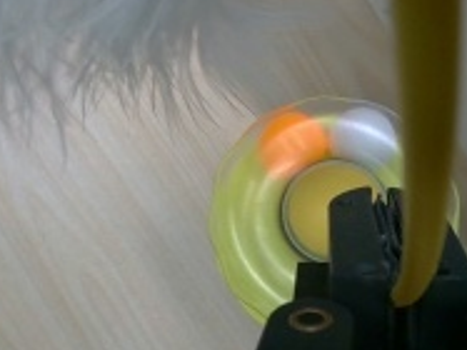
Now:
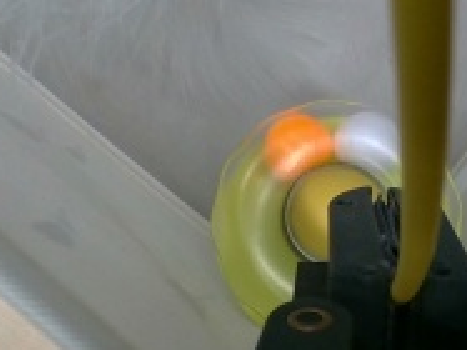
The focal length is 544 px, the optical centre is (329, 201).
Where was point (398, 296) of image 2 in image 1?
on the gripper
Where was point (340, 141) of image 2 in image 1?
moved
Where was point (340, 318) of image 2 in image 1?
on the gripper
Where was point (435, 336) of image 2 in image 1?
on the gripper
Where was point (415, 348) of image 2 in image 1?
on the gripper
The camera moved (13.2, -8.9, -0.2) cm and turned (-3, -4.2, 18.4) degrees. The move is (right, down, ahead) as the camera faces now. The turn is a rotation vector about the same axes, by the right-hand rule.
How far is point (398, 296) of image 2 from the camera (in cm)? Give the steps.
Match in image 1: it moves with the camera, so can't triangulate
Estimated depth ~ 8.5 cm
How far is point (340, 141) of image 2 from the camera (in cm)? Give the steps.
Match in image 1: it moved, so can't triangulate
Estimated depth ~ 17.1 cm
